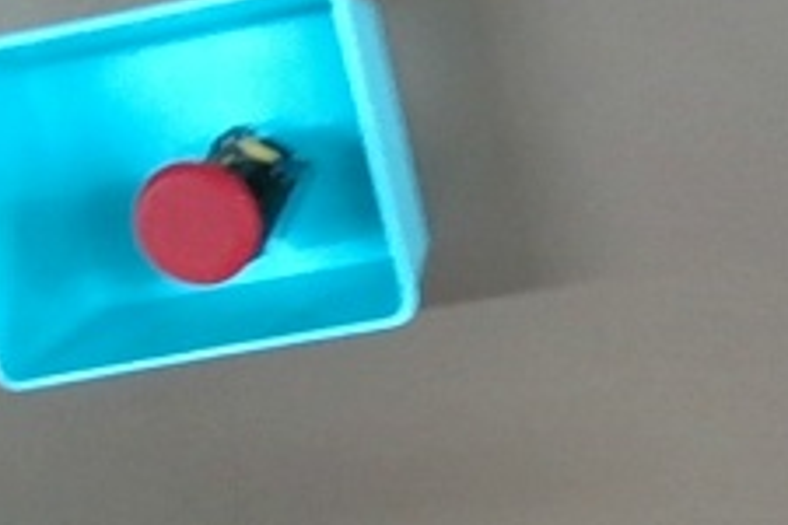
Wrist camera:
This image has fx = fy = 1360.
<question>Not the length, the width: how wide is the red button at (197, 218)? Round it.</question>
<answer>Just about 0.04 m.</answer>
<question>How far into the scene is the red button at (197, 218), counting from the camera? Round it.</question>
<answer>0.41 m from the camera.</answer>
